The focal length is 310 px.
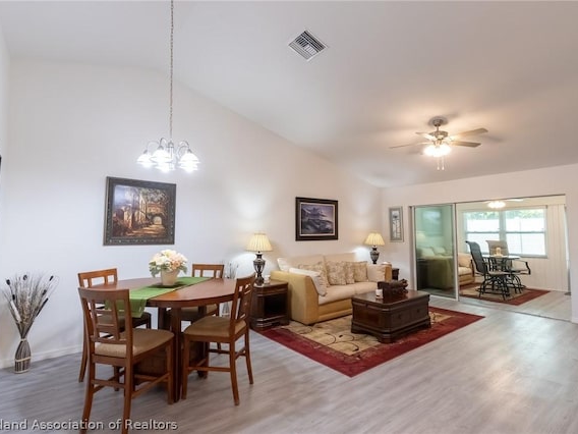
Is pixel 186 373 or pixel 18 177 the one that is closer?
pixel 186 373

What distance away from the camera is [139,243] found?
12.9ft

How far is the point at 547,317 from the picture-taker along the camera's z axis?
4916 mm

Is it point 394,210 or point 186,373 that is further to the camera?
point 394,210

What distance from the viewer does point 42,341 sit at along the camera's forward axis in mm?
3310

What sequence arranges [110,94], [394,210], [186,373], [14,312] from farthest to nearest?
[394,210] > [110,94] > [14,312] > [186,373]

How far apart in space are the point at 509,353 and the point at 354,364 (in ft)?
5.96

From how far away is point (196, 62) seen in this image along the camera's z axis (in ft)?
12.4

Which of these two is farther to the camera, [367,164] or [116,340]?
[367,164]

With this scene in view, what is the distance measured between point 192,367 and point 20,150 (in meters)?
2.93

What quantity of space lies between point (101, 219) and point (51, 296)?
97 cm

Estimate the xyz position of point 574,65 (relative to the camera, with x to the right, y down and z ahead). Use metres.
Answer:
(2.63, -1.39, 2.85)

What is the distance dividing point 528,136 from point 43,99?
5.94 metres

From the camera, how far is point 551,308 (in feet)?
18.1

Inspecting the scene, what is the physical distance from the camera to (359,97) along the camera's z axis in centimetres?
385

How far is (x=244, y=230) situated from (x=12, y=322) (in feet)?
9.48

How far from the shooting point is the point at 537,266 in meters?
7.35

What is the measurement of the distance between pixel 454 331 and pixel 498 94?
9.88 feet

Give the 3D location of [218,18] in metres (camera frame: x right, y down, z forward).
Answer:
(-0.69, -1.93, 3.00)

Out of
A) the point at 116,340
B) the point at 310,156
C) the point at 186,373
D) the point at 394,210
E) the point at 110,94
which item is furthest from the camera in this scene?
the point at 394,210

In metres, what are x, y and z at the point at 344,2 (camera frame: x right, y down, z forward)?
(0.47, -1.81, 2.59)

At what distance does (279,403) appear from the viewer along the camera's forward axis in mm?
2447

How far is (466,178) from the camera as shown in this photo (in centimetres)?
577
